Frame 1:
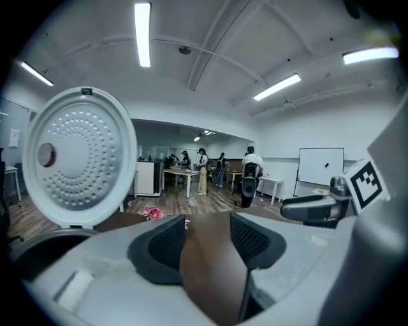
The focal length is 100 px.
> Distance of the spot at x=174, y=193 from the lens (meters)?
2.91 m
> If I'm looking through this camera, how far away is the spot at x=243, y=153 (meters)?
4.17 m
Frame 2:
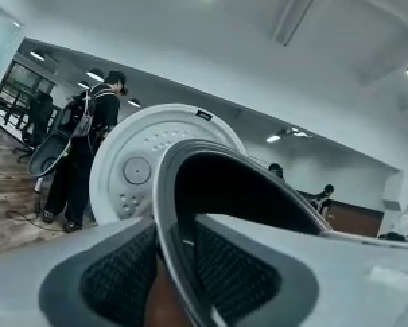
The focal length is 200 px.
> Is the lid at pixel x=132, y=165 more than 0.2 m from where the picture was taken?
Yes
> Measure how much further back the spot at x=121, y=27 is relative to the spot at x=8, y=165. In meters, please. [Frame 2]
0.90 m
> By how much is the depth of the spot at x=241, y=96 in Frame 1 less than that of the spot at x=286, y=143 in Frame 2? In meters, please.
2.30 m
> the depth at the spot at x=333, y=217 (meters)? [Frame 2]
4.24 m
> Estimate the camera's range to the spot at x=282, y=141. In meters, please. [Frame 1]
2.61 m
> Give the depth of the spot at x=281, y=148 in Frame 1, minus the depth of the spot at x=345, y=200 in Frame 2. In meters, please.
-1.43 m
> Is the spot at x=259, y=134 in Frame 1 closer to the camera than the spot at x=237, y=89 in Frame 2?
No
